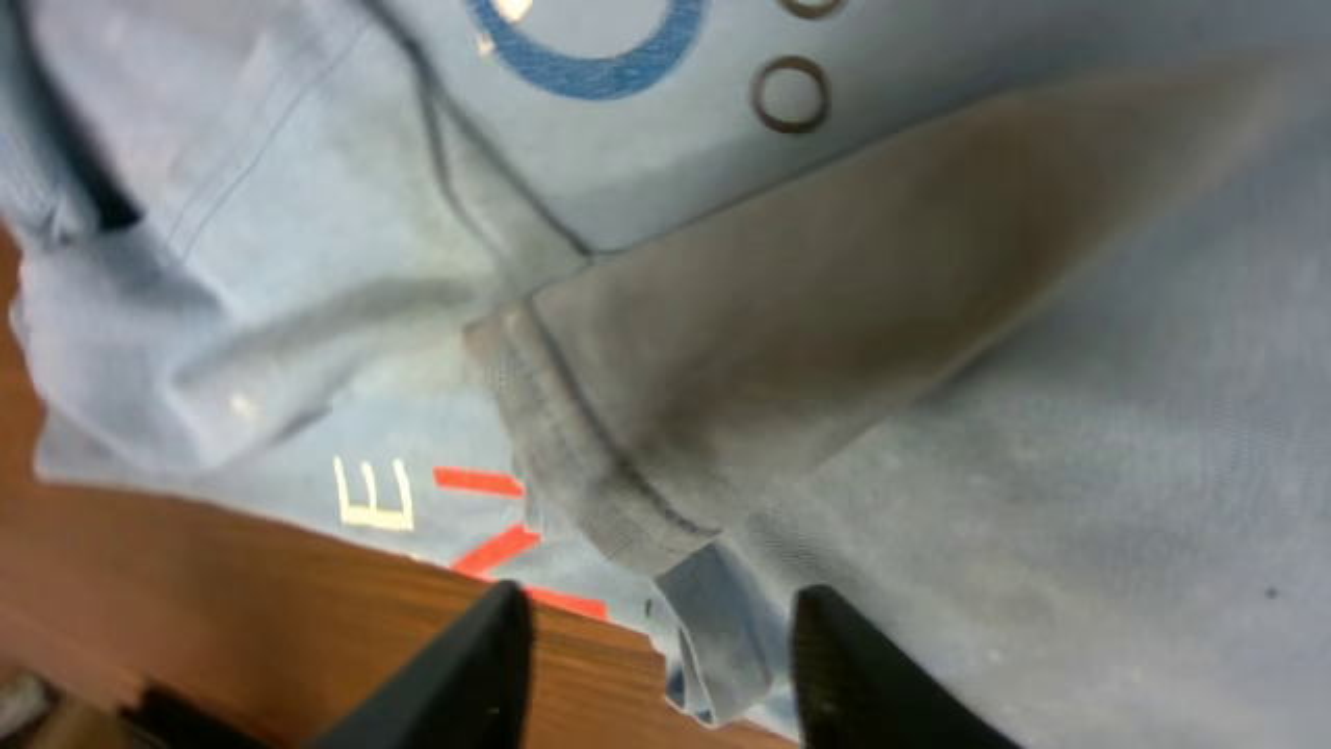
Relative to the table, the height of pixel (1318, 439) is 0 centimeters.
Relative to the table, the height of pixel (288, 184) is 2 centimeters.
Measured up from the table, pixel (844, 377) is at 4 centimeters.
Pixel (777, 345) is 4 centimeters above the table.
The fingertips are 7 centimeters off the table.
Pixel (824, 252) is 3 centimeters above the table.
